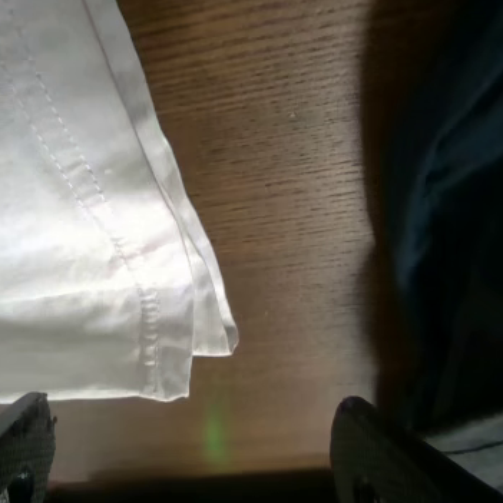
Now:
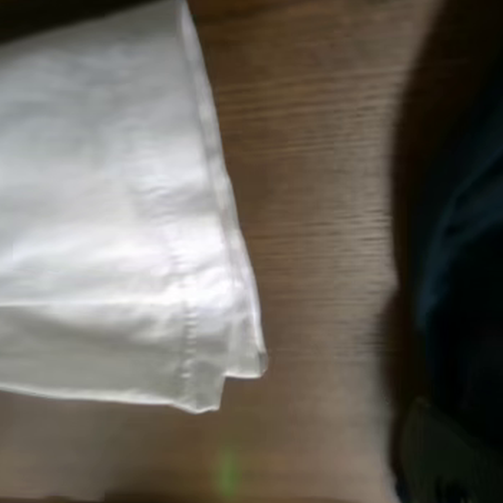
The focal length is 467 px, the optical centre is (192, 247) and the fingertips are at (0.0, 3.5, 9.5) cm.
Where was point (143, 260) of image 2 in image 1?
[80, 246]
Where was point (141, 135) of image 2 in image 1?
[46, 100]
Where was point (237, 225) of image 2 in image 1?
[184, 194]
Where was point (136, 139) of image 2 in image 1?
[42, 106]
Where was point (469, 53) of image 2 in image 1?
out of view
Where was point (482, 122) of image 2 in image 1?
[465, 46]
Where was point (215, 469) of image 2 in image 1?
[203, 439]
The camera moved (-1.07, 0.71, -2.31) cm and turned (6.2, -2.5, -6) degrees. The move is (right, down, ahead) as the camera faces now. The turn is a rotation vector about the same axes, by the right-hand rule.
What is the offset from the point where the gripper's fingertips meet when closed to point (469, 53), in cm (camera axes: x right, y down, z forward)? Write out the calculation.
Match in image 1: out of view, so can't triangulate
Depth: about 12.5 cm
Right of the camera = (x - centre x) * depth / focal length = (469 - 192) * 12.5 / 467 = 7.4 cm
Down from the camera = (y - centre y) * depth / focal length = (53 - 247) * 12.5 / 467 = -5.2 cm
Offset = (right, down, depth) - fingertips = (7.4, -5.2, 12.5) - (0.0, 3.5, 9.5) = (7.4, -8.7, 3.0) cm
Between the fingers? no
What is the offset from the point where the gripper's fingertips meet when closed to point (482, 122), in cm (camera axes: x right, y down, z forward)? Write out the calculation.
Match in image 1: (465, 46)
Lens distortion: small
Without the rotation = (465, 46) rotated by (-6.2, 2.5, 6) degrees = (499, 129)
Parallax in x = 499 - 482 = 17 px
Pixels from centre = 499 - 192 = 307 px
Depth = (focal length * move right - pixels from centre * move ahead) / parallax = (467 * (-1.07) - 307 * (-2.31)) / 17 = (-499.69 - (-709.17)) / 17 = 209.48 / 17 = 12.3 cm
Right of the camera = (x - centre x) * depth / focal length = (482 - 192) * 12.3 / 467 = 7.6 cm
Down from the camera = (y - centre y) * depth / focal length = (122 - 247) * 12.3 / 467 = -3.3 cm
Offset = (right, down, depth) - fingertips = (7.6, -3.3, 12.3) - (0.0, 3.5, 9.5) = (7.6, -6.8, 2.8) cm
Between the fingers? no
